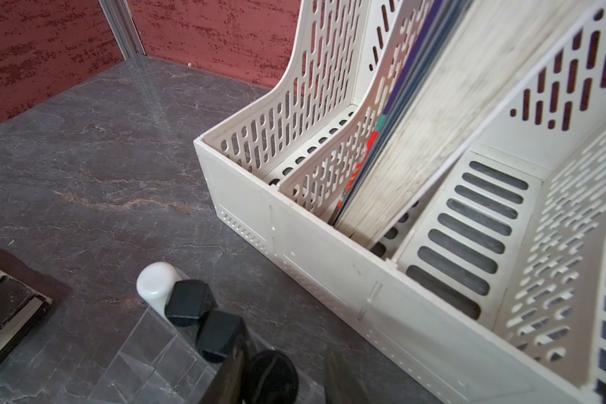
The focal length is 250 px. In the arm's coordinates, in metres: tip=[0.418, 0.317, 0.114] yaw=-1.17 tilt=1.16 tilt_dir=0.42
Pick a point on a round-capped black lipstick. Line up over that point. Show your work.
Round-capped black lipstick: pixel (271, 384)
Going straight down, the gripper lands at: (281, 366)
Gap right in the picture ≈ -0.003 m
Gap up in the picture ≈ -0.006 m
Picture right, in the arm's axes = (cos(yaw), sin(yaw)) = (cos(-1.17), sin(-1.17)) = (0.390, -0.921)
Picture up, in the arm's axes = (-sin(yaw), cos(yaw)) = (0.921, 0.390)
Move = gap right * picture right + gap up * picture up = -0.003 * (0.390, -0.921) + (-0.006) * (0.921, 0.390) = (-0.007, 0.000) m
Target = tip + move = (0.418, 0.317) + (-0.007, 0.000) = (0.411, 0.317) m
Length of the move = sqrt((-0.007)^2 + 0.000^2) = 0.007 m
Lined up already (within 0.02 m)? 0.007 < 0.02, so yes
